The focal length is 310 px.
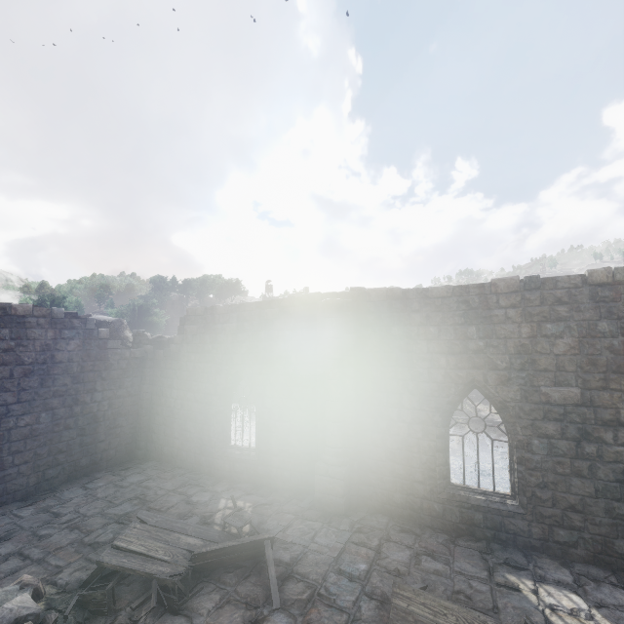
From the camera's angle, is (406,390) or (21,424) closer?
(406,390)

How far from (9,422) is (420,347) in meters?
13.6

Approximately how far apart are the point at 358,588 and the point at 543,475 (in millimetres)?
5263

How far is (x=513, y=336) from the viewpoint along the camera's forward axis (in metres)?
8.37

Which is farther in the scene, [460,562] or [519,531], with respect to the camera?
[519,531]

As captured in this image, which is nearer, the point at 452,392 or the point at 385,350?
the point at 452,392

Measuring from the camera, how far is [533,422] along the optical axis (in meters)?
7.99

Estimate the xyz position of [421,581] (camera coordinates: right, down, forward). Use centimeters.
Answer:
(240, 590, 683)

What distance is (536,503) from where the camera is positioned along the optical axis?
782cm

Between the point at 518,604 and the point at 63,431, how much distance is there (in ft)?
47.7

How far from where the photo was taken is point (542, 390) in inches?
313

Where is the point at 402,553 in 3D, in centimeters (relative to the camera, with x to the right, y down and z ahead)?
(224, 599, 774)

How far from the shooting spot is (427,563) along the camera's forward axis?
24.3ft

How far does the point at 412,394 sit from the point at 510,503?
350cm

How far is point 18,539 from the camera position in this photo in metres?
8.44

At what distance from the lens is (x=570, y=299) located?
7.89 meters

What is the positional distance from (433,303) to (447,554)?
646 cm

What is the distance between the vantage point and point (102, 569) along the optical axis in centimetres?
670

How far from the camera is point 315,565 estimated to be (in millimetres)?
7277

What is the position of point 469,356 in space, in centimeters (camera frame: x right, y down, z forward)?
(445, 125, 881)

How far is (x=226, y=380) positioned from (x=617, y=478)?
11.8 meters
